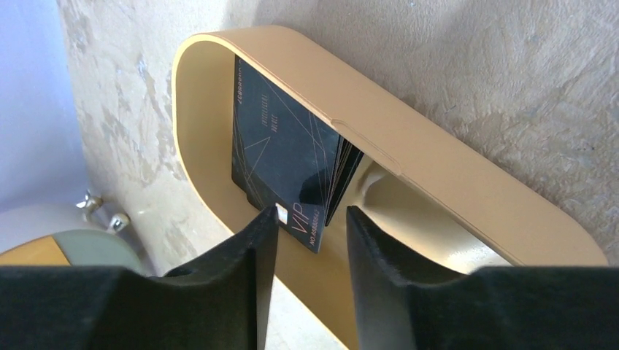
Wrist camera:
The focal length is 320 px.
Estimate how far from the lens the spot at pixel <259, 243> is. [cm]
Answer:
The spot at pixel <259, 243> sits about 9.8 centimeters away.
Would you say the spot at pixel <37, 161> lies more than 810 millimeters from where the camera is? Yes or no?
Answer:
no
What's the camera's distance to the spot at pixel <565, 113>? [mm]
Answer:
Depth: 93 millimeters.
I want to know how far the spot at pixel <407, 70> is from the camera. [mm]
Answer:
About 117 millimeters.
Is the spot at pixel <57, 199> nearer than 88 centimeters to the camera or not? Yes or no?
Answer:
yes
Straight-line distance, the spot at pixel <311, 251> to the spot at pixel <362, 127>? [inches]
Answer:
roughly 3.7 inches
